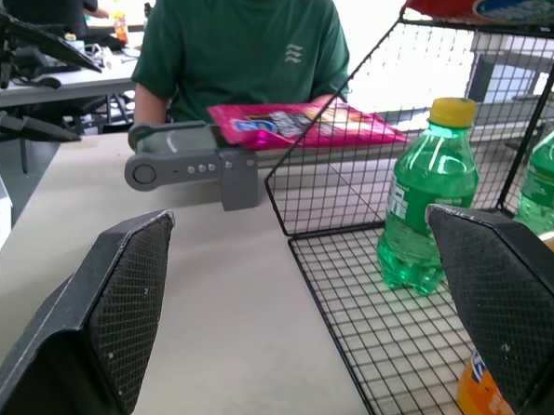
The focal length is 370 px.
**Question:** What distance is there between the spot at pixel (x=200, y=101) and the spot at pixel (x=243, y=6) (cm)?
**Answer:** 23.4 centimeters

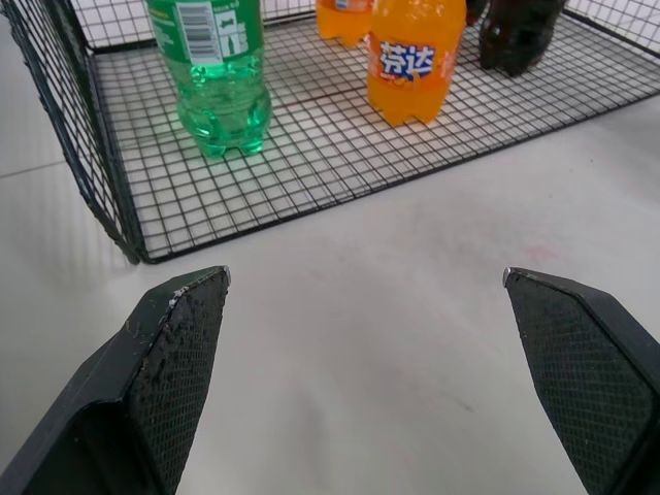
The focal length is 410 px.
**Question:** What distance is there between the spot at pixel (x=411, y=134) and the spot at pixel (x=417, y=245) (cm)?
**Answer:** 11.1 centimeters

